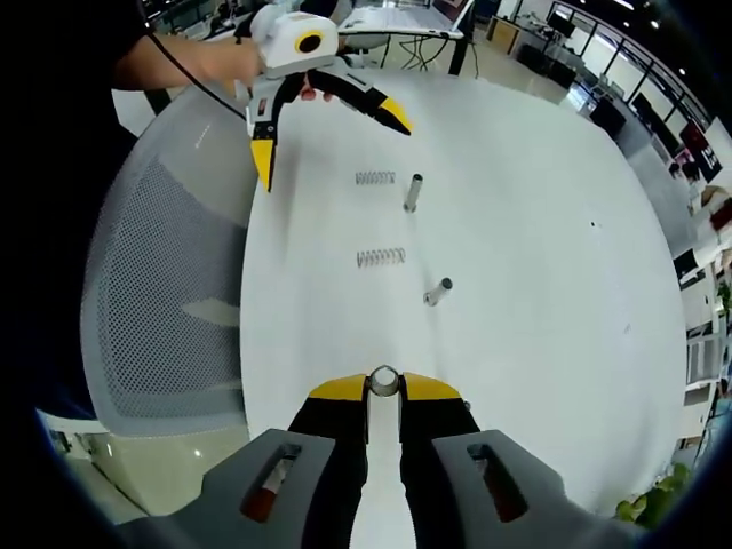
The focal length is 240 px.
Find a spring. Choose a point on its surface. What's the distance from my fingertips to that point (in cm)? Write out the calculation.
Where the fingertips would meet: at (383, 381), depth ~ 12.5 cm
Spring: at (390, 256), depth ~ 27.4 cm
Forward = object depth - fingertip depth = 27.4 - 12.5 = 14.9 cm
Right of the fingertips ~ 1.2 cm
Down from the fingertips ~ -7.7 cm
Straight-line distance = sqrt(forward**2 + right**2 + down**2) = sqrt(14.9**2 + 1.2**2 + (-7.7)**2) = 16.8 cm
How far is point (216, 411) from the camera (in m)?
0.17
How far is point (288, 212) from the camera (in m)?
0.29
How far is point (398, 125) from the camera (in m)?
0.23
